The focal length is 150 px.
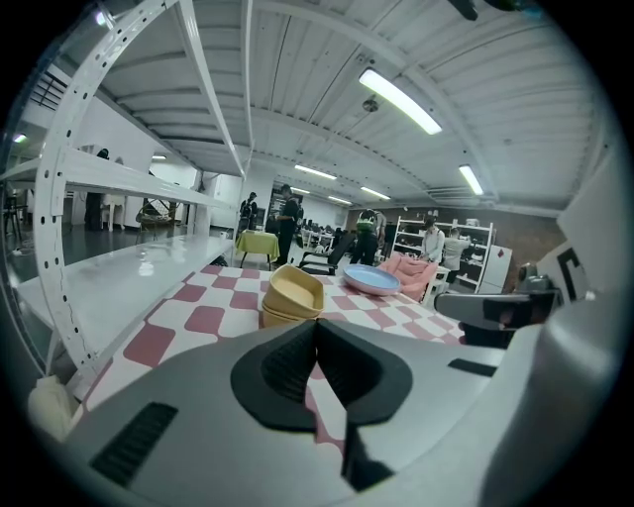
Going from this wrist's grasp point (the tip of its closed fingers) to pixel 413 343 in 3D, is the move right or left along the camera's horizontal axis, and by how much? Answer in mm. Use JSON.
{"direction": "right", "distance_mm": 41}

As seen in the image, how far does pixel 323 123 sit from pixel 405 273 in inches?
112.62

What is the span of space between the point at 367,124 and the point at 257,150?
3021 mm

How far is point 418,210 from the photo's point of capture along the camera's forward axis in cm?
437.4

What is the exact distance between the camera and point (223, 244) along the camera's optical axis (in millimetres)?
1421

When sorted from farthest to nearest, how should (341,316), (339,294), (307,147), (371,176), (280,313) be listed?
1. (371,176)
2. (307,147)
3. (339,294)
4. (341,316)
5. (280,313)

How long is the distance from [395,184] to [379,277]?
4.661m

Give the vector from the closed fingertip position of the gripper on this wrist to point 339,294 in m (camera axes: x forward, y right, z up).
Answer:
(0.379, 0.074, -0.102)

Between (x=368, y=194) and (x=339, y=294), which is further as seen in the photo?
(x=368, y=194)

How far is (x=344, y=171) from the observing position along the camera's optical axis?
425.0cm

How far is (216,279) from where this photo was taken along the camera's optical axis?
39.7 cm

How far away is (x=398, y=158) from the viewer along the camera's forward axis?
2.829 metres

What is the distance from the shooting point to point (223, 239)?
1.637 metres

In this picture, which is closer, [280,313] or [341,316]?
[280,313]

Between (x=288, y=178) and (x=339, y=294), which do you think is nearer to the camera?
(x=339, y=294)

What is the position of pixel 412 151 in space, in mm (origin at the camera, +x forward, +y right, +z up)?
(2374, 1970, 1980)

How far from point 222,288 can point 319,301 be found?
0.263 metres

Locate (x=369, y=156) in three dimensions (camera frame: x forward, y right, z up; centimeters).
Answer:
(287.1, 118.6, 202.3)

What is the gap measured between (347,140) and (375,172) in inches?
62.63

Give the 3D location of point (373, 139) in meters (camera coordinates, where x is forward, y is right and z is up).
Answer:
(2.412, 1.150, 2.144)

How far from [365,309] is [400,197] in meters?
5.644

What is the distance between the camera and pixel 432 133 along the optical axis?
1.332 metres

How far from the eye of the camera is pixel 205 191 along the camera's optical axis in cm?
158.5

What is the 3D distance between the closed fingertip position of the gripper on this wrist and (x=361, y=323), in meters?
0.282

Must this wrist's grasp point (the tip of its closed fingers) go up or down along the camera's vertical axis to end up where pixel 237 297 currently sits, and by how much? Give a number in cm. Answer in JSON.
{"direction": "down", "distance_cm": 6.9}

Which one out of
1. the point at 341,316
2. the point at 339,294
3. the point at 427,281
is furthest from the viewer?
the point at 427,281

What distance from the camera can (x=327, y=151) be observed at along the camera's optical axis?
3244 millimetres
